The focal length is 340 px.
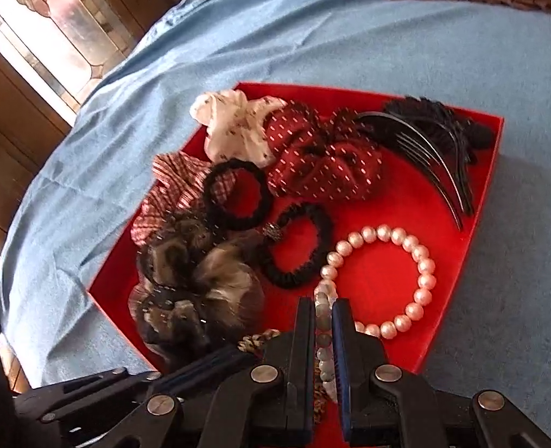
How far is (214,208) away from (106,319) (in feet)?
0.485

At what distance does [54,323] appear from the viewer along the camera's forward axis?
29.3 cm

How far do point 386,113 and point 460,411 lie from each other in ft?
0.579

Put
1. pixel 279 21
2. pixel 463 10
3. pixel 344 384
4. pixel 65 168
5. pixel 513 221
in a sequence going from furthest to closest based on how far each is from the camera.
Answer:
1. pixel 65 168
2. pixel 279 21
3. pixel 463 10
4. pixel 513 221
5. pixel 344 384

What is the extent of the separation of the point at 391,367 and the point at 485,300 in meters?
0.114

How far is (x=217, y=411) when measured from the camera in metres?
0.065

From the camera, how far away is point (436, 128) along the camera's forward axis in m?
0.179

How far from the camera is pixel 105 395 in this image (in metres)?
0.129

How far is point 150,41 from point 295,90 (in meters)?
0.467

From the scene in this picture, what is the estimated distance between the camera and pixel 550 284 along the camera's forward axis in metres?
0.138

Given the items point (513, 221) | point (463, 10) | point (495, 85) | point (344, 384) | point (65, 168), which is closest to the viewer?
point (344, 384)

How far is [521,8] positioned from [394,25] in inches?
6.72

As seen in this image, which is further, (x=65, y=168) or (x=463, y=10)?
(x=65, y=168)

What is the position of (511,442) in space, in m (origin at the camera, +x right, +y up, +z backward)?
(0.050, -0.049, -0.047)

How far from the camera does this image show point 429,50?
0.268m

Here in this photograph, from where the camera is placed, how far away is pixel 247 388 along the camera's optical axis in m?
0.073

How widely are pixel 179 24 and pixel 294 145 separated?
47.8cm

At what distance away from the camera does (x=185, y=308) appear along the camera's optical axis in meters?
0.181

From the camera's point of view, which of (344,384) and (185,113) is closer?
(344,384)

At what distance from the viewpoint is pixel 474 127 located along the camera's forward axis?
168 mm

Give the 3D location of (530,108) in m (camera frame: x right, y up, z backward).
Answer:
(0.197, 0.092, -0.193)

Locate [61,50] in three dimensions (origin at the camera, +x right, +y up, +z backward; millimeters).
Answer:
(-668, 509, -752)
